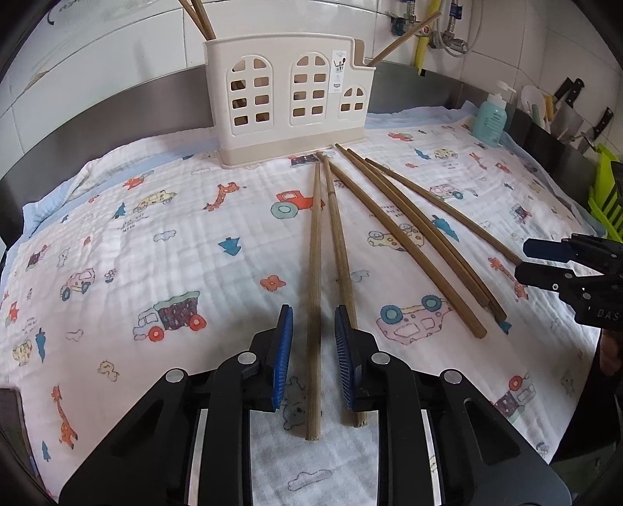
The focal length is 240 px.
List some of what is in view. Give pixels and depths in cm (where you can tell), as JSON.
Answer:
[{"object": "cream utensil holder", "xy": [290, 99], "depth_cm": 20.7}, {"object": "green rack", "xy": [608, 195]}, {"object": "printed cloth", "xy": [156, 218], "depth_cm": 18.1}]

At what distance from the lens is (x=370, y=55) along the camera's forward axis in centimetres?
33.5

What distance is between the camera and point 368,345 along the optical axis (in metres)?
0.09

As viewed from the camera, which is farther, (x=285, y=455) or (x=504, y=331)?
(x=504, y=331)

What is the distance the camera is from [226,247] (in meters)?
0.16

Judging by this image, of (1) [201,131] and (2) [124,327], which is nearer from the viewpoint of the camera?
(2) [124,327]

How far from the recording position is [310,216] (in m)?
0.19

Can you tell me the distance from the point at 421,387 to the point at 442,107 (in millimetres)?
637

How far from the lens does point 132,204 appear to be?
19.6 cm

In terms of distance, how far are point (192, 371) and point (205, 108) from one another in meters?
0.33

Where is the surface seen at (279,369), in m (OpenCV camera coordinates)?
(-0.012, 0.041, 0.076)

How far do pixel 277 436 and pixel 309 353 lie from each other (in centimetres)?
4.8

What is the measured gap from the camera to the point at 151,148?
25.0 cm

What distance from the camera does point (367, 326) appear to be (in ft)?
0.43

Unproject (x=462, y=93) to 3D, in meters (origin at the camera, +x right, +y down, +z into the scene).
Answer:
(0.396, -0.421, 0.445)

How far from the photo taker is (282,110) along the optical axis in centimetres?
21.3

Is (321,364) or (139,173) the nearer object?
(321,364)

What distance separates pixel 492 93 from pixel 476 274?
1.925ft
